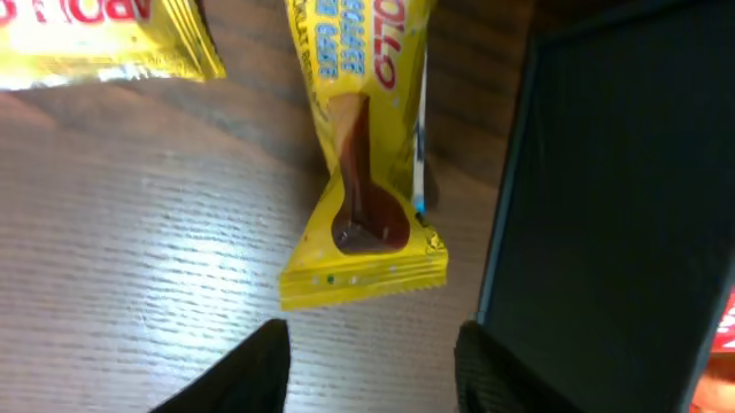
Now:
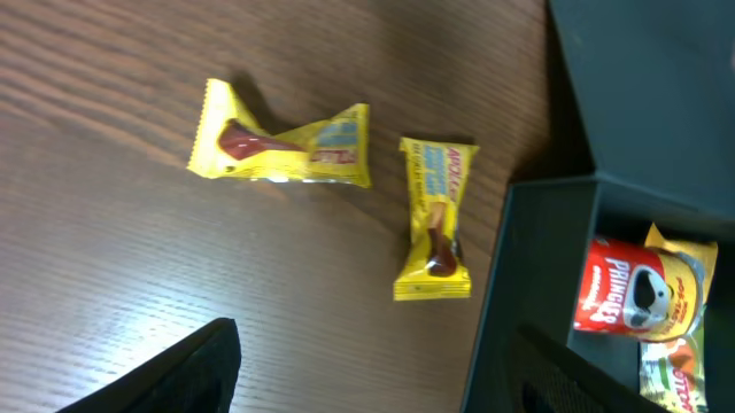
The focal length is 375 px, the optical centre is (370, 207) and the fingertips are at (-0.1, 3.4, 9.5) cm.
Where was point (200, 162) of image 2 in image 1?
out of view
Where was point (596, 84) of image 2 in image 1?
out of view
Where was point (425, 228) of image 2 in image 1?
[337, 156]
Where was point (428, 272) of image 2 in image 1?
[341, 250]
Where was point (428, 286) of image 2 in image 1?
[354, 273]
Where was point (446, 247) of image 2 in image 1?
[378, 193]
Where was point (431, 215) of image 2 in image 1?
[335, 126]
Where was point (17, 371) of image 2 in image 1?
out of view
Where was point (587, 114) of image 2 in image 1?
out of view
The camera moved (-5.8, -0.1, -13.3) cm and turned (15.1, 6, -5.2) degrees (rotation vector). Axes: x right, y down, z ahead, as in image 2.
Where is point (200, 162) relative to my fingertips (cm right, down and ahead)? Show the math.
Same point in image 1: out of view, so can't triangulate
Depth ≈ 20.5 cm
Right of the camera = (x - centre x) * depth / focal length = (200 - 370) * 20.5 / 375 = -9.3 cm
Down from the camera = (y - centre y) * depth / focal length = (162 - 207) * 20.5 / 375 = -2.5 cm
From the fingertips = (right, down, depth) - fingertips = (-9.3, -2.5, 20.5) - (-0.1, 3.4, 9.5) = (-9.2, -5.9, 11.0) cm
Between the fingers? no
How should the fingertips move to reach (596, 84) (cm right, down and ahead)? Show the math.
Same point in image 1: out of view, so can't triangulate
Depth ≈ 24.3 cm
Right of the camera ≈ 14.9 cm
Down from the camera ≈ -8.1 cm
From the fingertips = (right, down, depth) - fingertips = (14.9, -8.1, 24.3) - (-0.1, 3.4, 9.5) = (15.0, -11.5, 14.8) cm
Between the fingers? no
